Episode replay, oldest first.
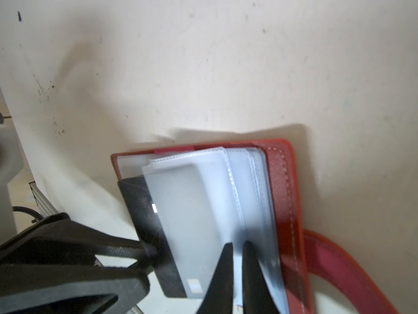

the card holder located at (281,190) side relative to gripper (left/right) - right
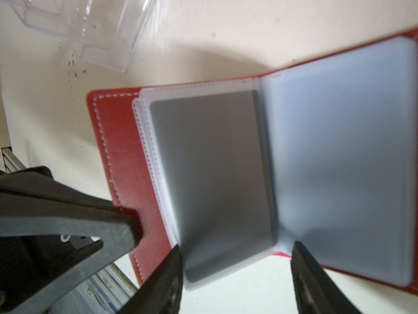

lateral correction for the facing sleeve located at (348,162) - 53 millimetres right
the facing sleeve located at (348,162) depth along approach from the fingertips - 11 millimetres
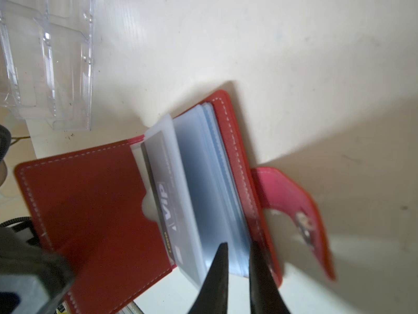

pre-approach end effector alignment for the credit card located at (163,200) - 55 millimetres left / 1 millimetre up
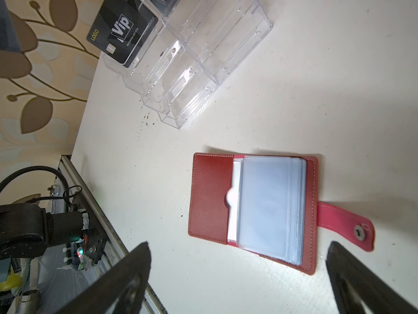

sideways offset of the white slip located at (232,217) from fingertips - 5 millimetres left
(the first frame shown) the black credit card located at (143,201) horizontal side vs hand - left
